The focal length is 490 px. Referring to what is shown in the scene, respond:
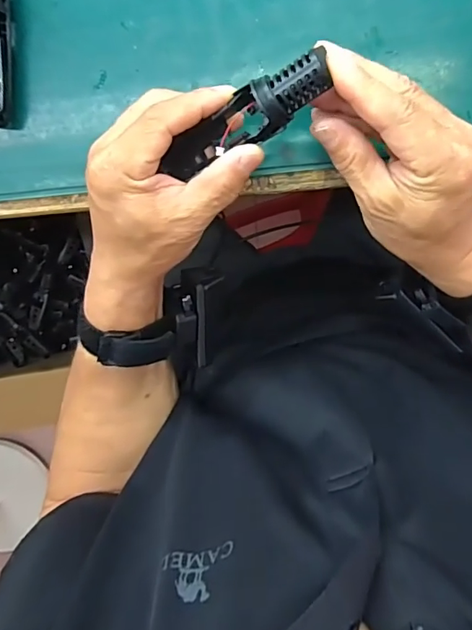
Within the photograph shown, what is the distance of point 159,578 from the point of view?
0.848ft

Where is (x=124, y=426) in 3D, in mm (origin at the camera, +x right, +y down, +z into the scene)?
(-76, 70, 366)

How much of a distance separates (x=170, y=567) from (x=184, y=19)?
317mm

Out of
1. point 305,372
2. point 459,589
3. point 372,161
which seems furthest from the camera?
point 305,372

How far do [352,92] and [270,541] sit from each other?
22.3 centimetres

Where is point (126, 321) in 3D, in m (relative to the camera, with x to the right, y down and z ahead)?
(-0.069, -0.001, 0.323)

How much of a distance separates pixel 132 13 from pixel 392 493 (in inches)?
12.84

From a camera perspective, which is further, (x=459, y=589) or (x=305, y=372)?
(x=305, y=372)

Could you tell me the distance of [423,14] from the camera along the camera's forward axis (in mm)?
288

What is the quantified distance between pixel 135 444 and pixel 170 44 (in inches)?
11.06

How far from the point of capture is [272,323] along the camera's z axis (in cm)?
47.2

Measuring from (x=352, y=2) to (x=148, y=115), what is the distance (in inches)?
6.31

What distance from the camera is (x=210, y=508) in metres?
0.283

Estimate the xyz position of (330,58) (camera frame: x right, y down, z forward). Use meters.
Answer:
(0.049, -0.136, 0.232)

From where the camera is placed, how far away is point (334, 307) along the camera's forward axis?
46.6 cm

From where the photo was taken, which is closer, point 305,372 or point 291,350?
point 305,372

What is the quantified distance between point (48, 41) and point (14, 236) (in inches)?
23.28

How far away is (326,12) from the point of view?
0.291 m

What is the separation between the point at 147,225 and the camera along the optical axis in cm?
27.5

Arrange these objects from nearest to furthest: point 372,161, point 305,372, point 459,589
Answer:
point 459,589 → point 372,161 → point 305,372

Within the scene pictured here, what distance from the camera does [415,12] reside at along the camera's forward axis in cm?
28.8

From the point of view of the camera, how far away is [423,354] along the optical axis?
37.0 cm

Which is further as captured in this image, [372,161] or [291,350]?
[291,350]
